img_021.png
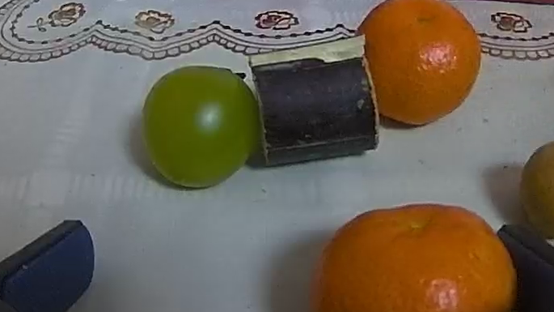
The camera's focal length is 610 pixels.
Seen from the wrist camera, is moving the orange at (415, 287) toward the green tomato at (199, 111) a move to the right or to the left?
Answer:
Left
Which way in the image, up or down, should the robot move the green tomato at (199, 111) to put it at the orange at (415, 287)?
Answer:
Down
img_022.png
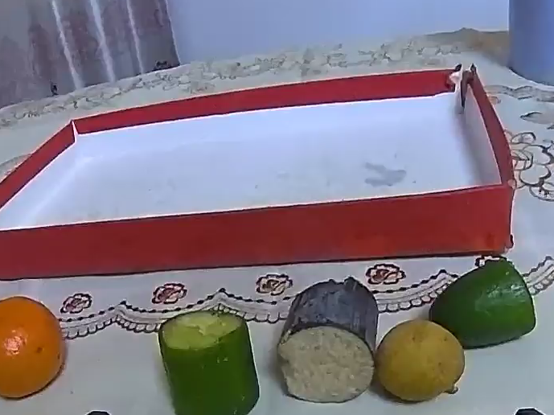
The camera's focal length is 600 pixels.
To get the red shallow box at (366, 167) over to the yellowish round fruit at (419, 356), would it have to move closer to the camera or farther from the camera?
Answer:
Closer
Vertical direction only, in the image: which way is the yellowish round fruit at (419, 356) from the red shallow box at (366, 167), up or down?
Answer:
Down
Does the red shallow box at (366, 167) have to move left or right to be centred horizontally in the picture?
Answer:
Left
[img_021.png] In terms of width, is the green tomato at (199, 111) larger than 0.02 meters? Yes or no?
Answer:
Yes
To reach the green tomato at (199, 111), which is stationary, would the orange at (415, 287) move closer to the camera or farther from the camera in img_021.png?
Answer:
Farther
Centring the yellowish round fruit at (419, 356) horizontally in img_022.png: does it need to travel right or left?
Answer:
Left
